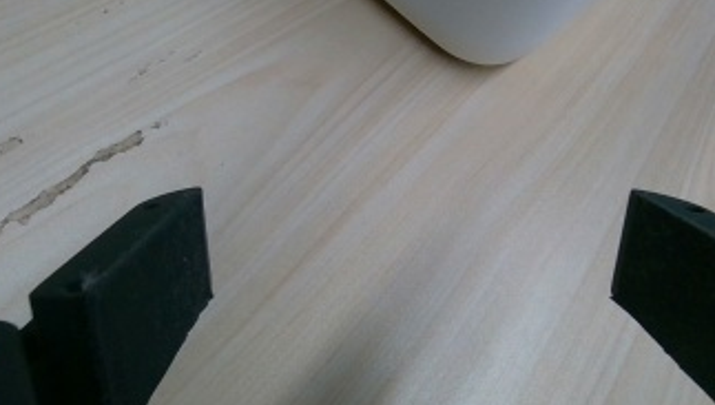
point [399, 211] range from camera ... 18.2 centimeters
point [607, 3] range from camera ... 27.2 centimeters
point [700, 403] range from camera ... 17.6 centimeters
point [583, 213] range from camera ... 20.1 centimeters
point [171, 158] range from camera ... 17.1 centimeters
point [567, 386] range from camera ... 16.8 centimeters
